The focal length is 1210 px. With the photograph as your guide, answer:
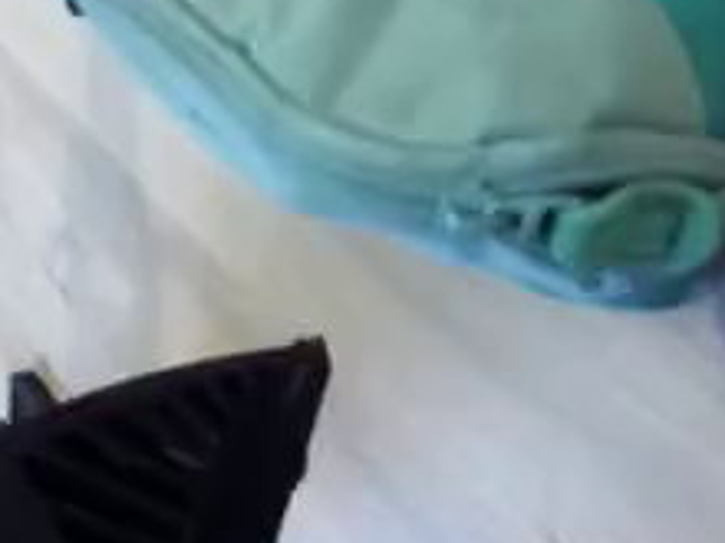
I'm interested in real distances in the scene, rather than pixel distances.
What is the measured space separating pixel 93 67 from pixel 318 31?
331mm

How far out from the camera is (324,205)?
0.21m

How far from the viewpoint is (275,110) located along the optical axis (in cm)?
22.0

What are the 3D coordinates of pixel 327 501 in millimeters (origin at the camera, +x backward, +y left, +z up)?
(-411, 10, -77)

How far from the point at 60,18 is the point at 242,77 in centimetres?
35.4

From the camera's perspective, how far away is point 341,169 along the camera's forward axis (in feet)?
0.69

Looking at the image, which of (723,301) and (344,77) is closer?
(344,77)

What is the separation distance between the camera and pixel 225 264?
0.45 meters

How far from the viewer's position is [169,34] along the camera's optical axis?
24.8cm

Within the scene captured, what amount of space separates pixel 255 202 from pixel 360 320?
7.2 cm

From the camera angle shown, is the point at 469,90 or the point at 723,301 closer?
the point at 469,90

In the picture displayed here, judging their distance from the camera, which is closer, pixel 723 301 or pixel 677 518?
pixel 723 301

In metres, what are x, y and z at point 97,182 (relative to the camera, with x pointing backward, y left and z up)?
(-0.551, 0.112, 0.039)

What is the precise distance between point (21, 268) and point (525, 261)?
48.5 centimetres

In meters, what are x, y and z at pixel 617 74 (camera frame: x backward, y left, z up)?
(-0.205, -0.044, 0.034)

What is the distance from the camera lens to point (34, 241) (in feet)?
2.06

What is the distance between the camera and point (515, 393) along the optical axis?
1.040ft

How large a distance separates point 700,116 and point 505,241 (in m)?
0.04

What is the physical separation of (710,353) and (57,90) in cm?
39.5

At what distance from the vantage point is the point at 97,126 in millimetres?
543

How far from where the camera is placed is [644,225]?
0.662ft

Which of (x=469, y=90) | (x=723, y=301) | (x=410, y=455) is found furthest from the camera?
(x=410, y=455)

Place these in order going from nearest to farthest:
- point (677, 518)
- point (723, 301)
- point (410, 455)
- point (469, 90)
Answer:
1. point (469, 90)
2. point (723, 301)
3. point (677, 518)
4. point (410, 455)
